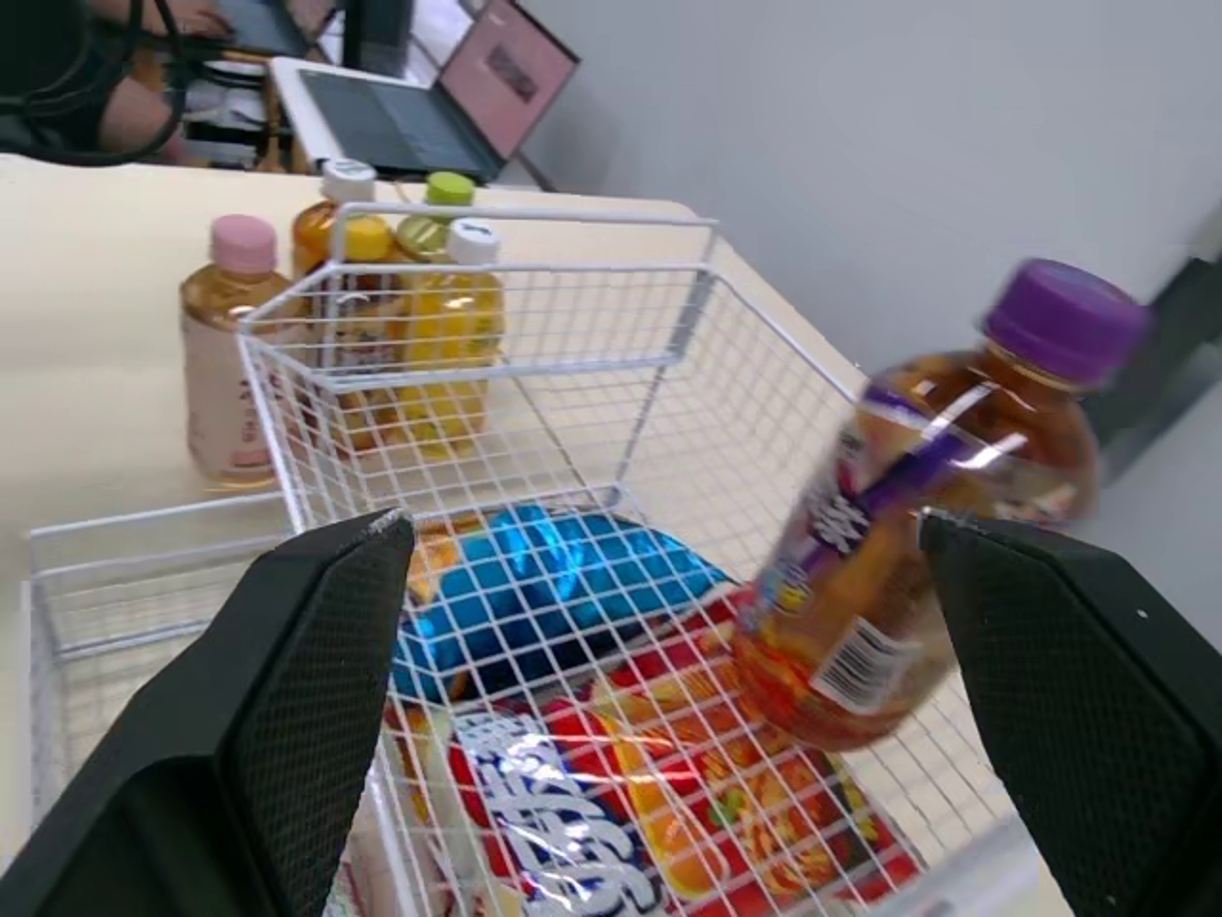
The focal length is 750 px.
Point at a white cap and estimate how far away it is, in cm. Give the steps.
Location: (350, 180)
Endpoints: (323, 181), (375, 181)
Apparent size = 375 - 323 = 52 px
Physical size: about 3.2 cm
Depth = focal length * physical size / apparent size = 750 * 3.2 / 52 = 46.2 cm
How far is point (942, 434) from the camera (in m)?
0.191
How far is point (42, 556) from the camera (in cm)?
38.1
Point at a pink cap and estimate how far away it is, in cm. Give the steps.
Location: (243, 239)
Endpoints: (210, 244), (275, 244)
Apparent size = 275 - 210 = 65 px
Physical size: about 3.1 cm
Depth = focal length * physical size / apparent size = 750 * 3.1 / 65 = 35.8 cm
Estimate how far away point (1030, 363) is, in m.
0.184
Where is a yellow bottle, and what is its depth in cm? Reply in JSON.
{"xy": [455, 325], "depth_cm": 43.7}
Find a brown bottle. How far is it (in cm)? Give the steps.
Location: (842, 644)
Endpoints: (760, 701), (1115, 288)
Apparent size = sqrt((1115 - 760)^2 + (701 - 288)^2) = 545 px
Physical size: about 17.2 cm
Depth = focal length * physical size / apparent size = 750 * 17.2 / 545 = 23.7 cm
